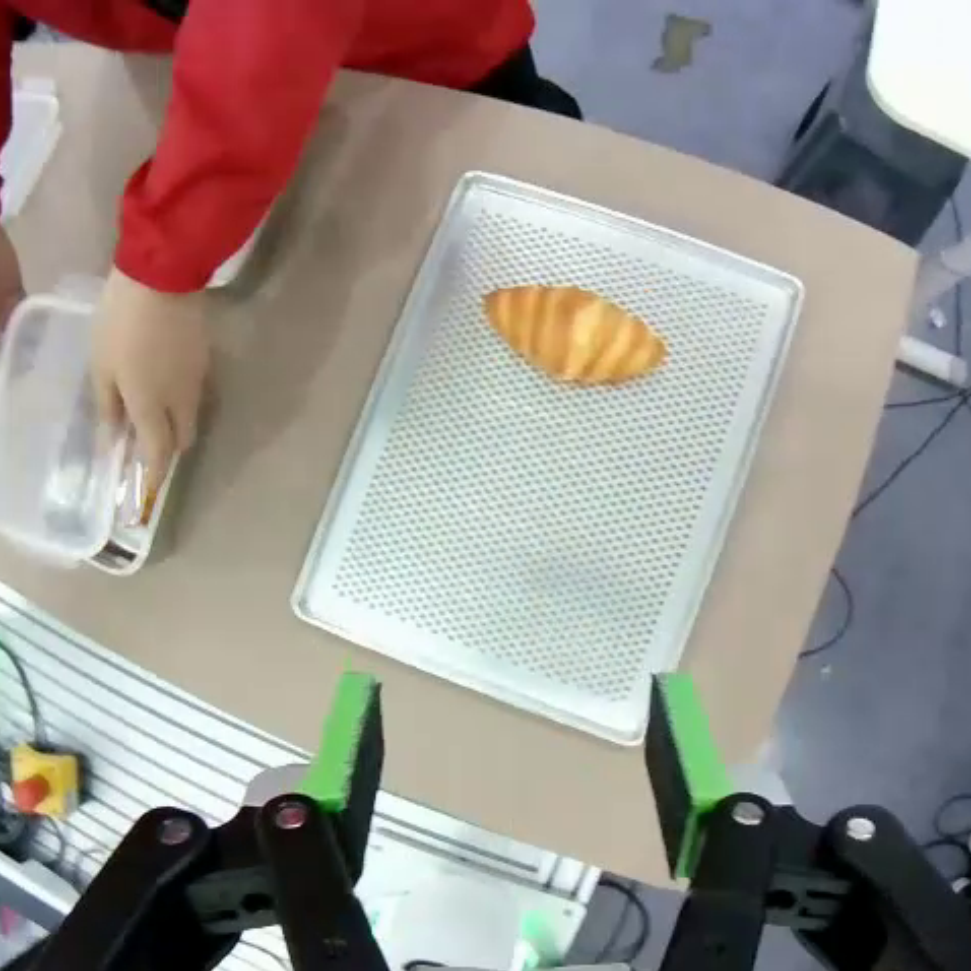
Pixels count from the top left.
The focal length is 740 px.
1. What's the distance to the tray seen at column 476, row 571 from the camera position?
586 millimeters from the camera.
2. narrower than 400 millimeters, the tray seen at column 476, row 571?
yes
